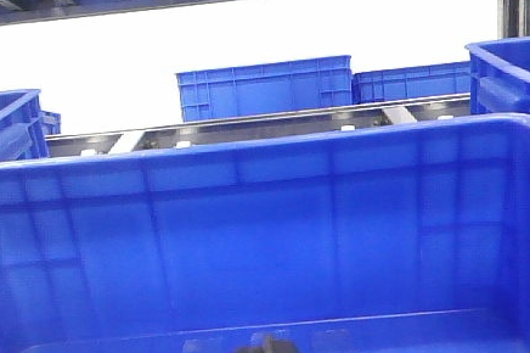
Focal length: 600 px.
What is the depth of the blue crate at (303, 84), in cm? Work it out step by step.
Real size ≈ 43.0 cm
Opposite edges: (180, 97), (351, 79)
Apparent size = √((351 − 180)² + (97 − 79)²) = 172 px
Distance = focal length × real size / apparent size = 600 × 43.0 / 172 = 150.0 cm
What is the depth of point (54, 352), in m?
0.50
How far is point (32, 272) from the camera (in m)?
0.48
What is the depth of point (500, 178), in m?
0.45
